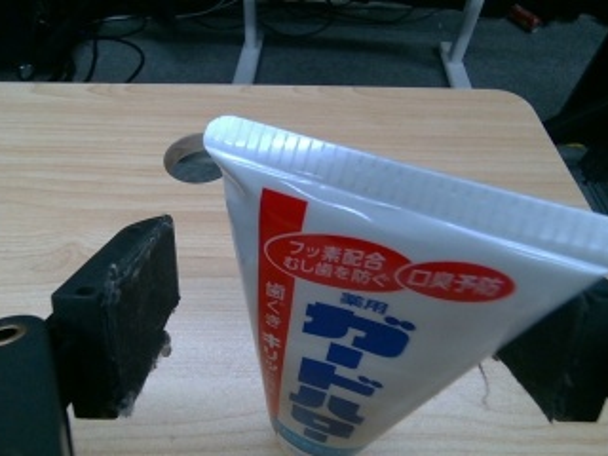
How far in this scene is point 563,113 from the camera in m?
1.128

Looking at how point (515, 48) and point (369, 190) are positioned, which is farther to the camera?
point (515, 48)

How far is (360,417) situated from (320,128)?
9.09 inches

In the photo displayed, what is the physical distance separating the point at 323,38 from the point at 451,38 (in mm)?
513

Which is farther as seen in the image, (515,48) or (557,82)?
(515,48)

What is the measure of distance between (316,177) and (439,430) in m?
0.160

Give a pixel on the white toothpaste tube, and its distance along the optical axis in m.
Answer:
(388, 314), 0.077 m

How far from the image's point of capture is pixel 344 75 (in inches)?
59.08

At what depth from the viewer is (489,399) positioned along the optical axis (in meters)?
0.190

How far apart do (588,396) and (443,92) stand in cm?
30.9

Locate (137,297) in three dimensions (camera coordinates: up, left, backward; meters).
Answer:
(-0.013, 0.031, -0.075)

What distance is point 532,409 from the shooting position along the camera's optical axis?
18.9cm

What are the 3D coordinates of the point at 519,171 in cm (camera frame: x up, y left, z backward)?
(3.8, -14.6, -28.6)

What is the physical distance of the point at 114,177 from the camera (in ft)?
0.871

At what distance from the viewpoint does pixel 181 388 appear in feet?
0.612

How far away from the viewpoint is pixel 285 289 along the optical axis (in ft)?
0.253

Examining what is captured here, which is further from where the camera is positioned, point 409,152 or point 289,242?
point 409,152

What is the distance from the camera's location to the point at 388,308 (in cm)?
7.6
